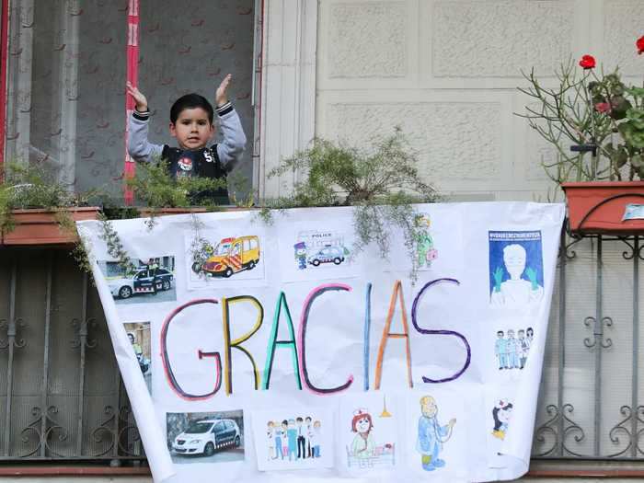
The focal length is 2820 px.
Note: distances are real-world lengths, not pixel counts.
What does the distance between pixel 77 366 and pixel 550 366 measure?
241cm

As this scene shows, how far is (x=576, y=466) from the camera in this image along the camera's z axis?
1350 cm

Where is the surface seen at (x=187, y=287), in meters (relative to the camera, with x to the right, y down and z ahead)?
(-0.63, 0.22, 13.20)

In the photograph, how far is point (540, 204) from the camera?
1329cm

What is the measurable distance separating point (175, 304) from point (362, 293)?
2.87 ft

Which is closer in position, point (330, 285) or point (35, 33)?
point (330, 285)

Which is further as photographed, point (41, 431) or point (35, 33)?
point (35, 33)

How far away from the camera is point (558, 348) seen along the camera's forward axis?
1372 centimetres

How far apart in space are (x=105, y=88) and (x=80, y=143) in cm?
45

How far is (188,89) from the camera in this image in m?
18.1

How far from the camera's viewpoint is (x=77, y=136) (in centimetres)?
1797

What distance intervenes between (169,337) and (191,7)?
17.4ft

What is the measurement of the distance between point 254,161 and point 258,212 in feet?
9.21

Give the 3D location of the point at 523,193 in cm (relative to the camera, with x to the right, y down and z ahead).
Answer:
(112, -27, 1562)

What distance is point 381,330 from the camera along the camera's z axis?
43.1ft

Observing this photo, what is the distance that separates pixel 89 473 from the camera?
13.8m

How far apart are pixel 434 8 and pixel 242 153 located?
153 cm

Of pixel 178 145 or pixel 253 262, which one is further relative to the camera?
pixel 178 145

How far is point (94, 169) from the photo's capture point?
58.6ft

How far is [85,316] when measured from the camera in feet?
46.4

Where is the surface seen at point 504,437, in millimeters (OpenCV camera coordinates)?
(839, 900, 12934)
